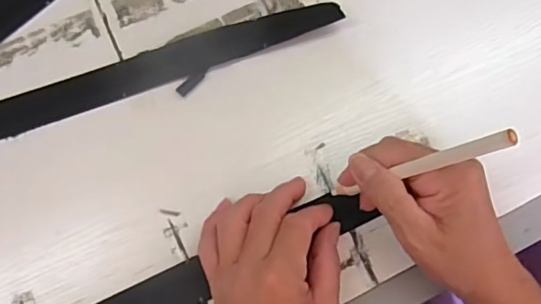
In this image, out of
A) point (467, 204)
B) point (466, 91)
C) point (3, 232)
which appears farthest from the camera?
point (466, 91)

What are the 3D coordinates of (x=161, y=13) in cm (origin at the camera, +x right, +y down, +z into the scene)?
(-8.8, -11.2, 41.1)

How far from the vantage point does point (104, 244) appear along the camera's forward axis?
370mm

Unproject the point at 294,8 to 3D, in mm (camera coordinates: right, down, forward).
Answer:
(20, -116, 413)

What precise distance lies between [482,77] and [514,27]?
0.167 feet

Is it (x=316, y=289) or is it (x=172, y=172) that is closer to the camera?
(x=316, y=289)

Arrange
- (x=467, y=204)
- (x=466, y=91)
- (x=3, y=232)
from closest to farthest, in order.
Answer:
(x=467, y=204), (x=3, y=232), (x=466, y=91)

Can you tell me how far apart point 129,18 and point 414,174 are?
0.249 metres

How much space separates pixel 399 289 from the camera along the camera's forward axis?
0.372 meters

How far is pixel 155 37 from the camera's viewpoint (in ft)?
1.327

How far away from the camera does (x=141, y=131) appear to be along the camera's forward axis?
386mm

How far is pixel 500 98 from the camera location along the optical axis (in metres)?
0.400

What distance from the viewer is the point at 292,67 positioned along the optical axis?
396mm

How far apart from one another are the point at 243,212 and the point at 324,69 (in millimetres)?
133

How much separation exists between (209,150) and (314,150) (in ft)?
0.257

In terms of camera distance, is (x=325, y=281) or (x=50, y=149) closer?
(x=325, y=281)

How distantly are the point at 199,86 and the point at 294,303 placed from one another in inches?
7.01

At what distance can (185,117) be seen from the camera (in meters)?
0.388

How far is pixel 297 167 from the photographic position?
384mm

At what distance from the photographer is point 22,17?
0.402 m

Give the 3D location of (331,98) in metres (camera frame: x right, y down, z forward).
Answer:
(0.047, -0.041, 0.397)

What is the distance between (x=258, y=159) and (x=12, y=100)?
193 millimetres

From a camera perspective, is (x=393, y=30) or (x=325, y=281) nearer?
(x=325, y=281)
